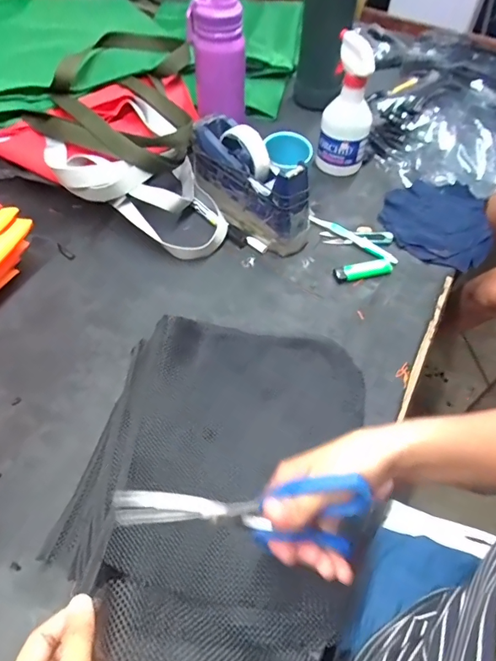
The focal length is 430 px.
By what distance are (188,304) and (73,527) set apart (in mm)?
285

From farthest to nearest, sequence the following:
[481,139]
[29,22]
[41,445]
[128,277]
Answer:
1. [29,22]
2. [481,139]
3. [128,277]
4. [41,445]

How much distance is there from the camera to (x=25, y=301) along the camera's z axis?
55.2 centimetres

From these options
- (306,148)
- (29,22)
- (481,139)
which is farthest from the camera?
(29,22)

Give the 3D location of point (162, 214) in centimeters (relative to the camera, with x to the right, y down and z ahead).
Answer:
(-12.5, -17.0, 63.0)

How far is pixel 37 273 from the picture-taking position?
58.0 cm

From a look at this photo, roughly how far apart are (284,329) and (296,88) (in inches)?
21.88

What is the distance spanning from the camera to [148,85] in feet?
2.31

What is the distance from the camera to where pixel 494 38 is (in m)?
1.35

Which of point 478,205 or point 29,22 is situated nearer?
point 478,205

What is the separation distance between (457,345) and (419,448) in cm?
132.9

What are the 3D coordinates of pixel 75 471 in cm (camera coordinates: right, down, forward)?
(-17.2, 14.1, 42.7)

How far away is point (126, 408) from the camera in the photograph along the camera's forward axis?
44.9 centimetres

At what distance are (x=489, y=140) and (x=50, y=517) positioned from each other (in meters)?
0.83

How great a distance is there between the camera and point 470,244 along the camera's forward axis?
2.120 feet

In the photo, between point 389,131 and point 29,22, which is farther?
point 29,22

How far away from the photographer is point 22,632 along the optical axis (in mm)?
348

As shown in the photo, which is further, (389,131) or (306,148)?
(389,131)

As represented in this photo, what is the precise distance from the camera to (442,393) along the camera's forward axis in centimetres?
140.6

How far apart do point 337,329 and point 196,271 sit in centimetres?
20.5

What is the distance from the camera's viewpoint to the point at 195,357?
495mm

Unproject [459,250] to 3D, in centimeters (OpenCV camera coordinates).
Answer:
(31.3, -11.8, 63.5)

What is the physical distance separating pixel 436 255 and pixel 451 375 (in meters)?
0.96
